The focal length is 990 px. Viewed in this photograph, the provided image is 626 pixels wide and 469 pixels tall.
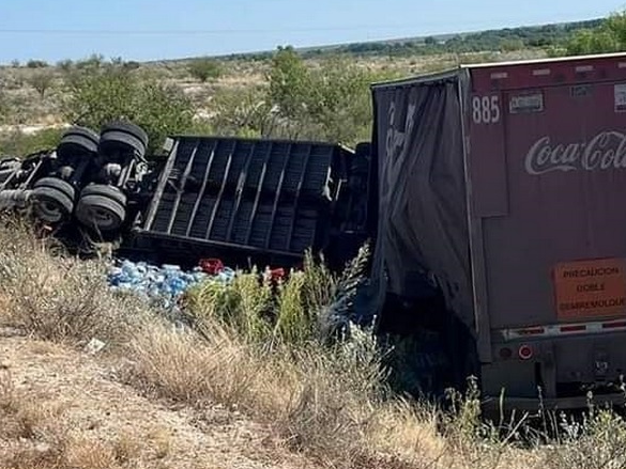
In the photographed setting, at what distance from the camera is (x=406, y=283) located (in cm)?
992

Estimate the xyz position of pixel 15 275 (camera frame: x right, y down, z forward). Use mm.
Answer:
(-2565, 349, 8632)

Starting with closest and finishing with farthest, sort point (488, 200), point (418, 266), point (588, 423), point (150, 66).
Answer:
point (588, 423) → point (488, 200) → point (418, 266) → point (150, 66)

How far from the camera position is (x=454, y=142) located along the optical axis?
316 inches

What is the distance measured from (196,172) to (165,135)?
5.17 meters

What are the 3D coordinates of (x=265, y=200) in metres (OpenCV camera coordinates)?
(-0.63, -0.46, 13.37)

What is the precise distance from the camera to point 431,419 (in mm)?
6688

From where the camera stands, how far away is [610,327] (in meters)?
7.85

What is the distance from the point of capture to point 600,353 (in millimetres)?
7884

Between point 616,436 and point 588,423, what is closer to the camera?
point 616,436

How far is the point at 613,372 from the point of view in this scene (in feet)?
26.0

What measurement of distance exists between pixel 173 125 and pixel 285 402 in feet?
45.0

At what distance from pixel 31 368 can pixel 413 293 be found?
4372mm

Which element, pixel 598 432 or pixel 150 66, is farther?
pixel 150 66

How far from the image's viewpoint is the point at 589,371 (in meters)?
7.89

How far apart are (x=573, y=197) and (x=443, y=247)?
1.30 meters

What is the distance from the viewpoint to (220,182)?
13.7 meters

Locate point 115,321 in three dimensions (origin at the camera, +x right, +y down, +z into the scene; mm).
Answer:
(-1521, 665, 7693)

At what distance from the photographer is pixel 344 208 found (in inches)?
523

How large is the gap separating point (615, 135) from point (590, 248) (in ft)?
2.97

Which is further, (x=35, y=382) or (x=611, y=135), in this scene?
(x=611, y=135)

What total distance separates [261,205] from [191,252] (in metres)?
1.13

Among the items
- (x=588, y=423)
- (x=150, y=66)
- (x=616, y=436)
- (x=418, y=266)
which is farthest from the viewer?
(x=150, y=66)
